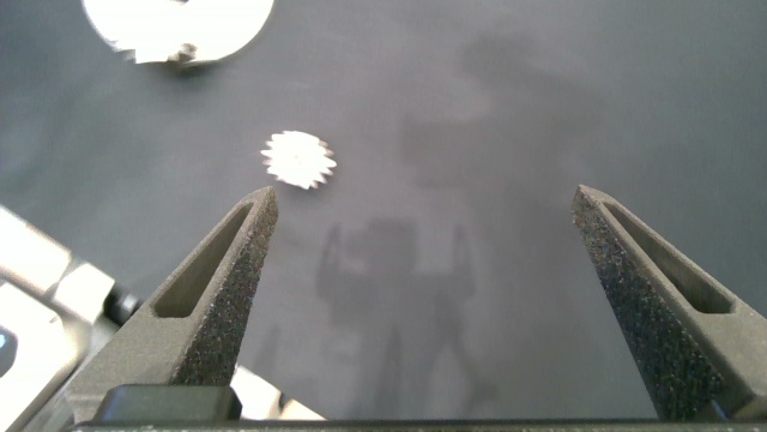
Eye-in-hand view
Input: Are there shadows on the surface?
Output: Yes, there are shadows.
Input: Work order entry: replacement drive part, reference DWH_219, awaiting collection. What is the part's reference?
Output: The part's reference is DWH_219.
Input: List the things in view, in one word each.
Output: Gear, jaws, surface, shadows
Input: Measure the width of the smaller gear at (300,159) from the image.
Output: 6 cm
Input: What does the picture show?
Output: Two open gripper jaws over a dark grey surface, with a small white toothed gear, part of a larger round white object and some white equipment at the left.
